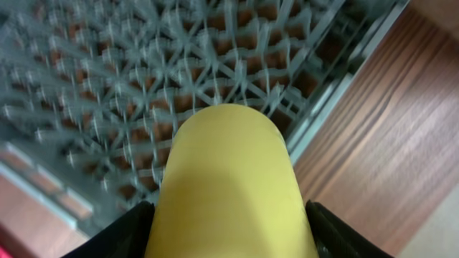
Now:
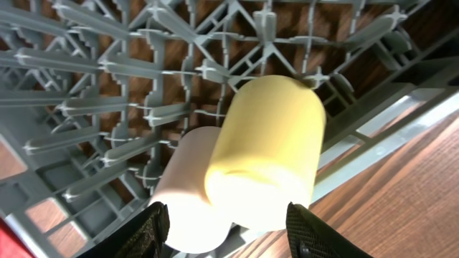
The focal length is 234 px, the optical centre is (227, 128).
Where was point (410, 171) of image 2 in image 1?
[331, 187]
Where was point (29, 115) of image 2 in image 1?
[56, 151]
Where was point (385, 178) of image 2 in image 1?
[316, 192]
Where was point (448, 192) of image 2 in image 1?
[355, 200]
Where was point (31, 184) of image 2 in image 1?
[64, 201]
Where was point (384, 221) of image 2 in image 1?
hidden
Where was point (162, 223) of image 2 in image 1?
on the gripper
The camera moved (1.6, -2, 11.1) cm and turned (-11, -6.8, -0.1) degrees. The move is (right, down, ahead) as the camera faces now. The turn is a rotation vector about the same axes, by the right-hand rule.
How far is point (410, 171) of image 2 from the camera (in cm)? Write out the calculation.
Match in image 1: (331, 187)
Lens distortion: small
With the camera's turn undone = (331, 187) rotated by (11, 6.8, 0.1) degrees = (362, 143)
Parallax in x = 362 − 410 = -48 px
Pixels from centre = 362 − 227 = 135 px
Depth = (focal length × move right − pixels from centre × move ahead) ÷ parallax = (234 × 1.6 − 135 × 11.1) ÷ (-48) = (374.4 − 1498.5) ÷ (-48) = -1124.1 ÷ (-48) = 23.4 cm
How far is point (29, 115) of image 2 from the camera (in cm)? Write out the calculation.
Match in image 1: (56, 151)
Lens distortion: small
With the camera's turn undone = (56, 151) rotated by (11, 6.8, 0.1) degrees = (95, 106)
Parallax in x = 95 − 29 = 66 px
Pixels from centre = 95 − 227 = -132 px
Depth = (focal length × move right − pixels from centre × move ahead) ÷ parallax = (234 × 1.6 − (-132) × 11.1) ÷ 66 = (374.4 − (-1465.2)) ÷ 66 = 1839.6 ÷ 66 = 27.9 cm
